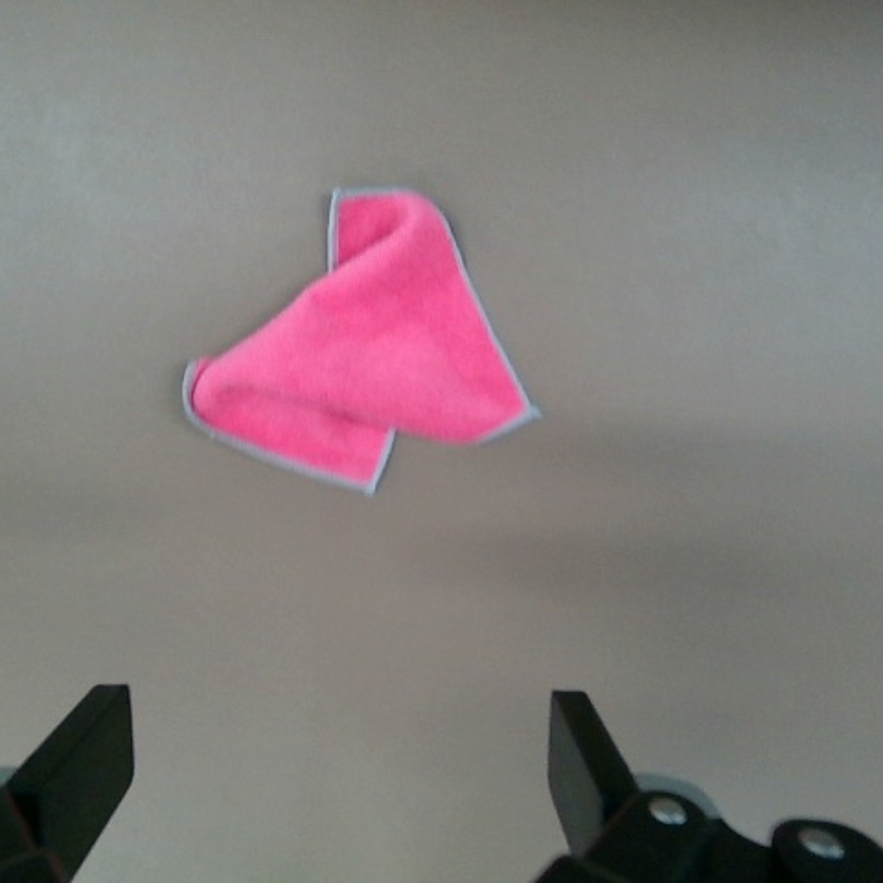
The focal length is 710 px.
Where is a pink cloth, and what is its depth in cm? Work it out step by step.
Location: (383, 350)
Endpoints: (192, 419), (472, 287)
Apparent size = sqrt((472 - 192)**2 + (419 - 287)**2) = 310 px
True size ~ 21.5 cm
Depth = focal length * true size / apparent size = 710 * 21.5 / 310 = 49.2 cm
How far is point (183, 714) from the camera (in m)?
0.562
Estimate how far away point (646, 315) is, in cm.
49.4
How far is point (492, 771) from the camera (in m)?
0.576
